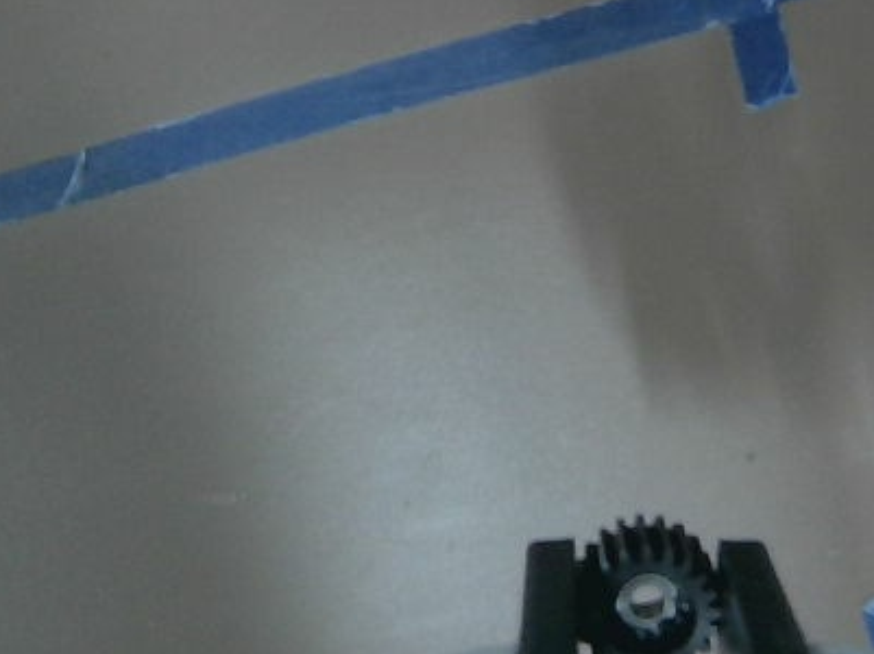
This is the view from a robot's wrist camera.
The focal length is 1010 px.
1. In this camera frame, is the small black bearing gear at (646, 578) above or below where the gripper is pointing, i.e. should it move up or down?
Up.
2. Work out how far the small black bearing gear at (646, 578) is from the camera's viewpoint. (Unit: m)
0.14 m.
